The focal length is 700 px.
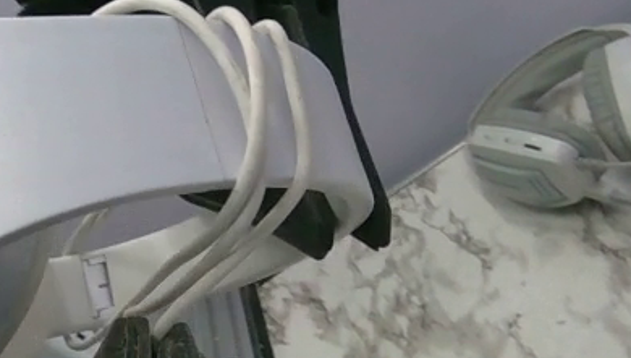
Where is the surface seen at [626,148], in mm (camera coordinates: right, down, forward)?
(235, -21, 597)

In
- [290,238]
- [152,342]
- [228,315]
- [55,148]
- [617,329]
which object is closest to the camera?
[55,148]

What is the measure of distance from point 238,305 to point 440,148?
302 mm

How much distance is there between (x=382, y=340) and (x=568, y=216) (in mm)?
193

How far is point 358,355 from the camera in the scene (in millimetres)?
665

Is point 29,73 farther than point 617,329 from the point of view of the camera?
No

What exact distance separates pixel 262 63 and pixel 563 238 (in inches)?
22.13

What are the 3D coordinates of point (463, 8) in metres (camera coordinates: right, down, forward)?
(0.151, -0.178, 0.804)

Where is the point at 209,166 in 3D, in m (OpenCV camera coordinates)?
(-0.017, -0.002, 0.112)

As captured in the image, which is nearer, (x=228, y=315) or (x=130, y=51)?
(x=130, y=51)

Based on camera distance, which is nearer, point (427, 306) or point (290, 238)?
point (290, 238)

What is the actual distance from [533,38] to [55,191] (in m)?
0.80

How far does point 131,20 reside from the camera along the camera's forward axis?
117 millimetres

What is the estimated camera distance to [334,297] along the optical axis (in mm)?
745

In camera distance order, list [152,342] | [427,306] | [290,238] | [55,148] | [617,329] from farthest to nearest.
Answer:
[427,306] → [617,329] → [290,238] → [152,342] → [55,148]

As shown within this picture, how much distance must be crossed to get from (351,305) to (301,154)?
60.7 centimetres

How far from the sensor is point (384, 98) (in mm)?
829

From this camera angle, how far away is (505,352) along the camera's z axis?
1.908ft

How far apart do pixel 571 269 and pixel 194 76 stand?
54.5 centimetres

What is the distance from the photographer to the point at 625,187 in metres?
0.64

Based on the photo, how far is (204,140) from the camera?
113 mm

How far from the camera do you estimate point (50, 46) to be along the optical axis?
10.7cm

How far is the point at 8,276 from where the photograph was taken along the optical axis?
110 millimetres
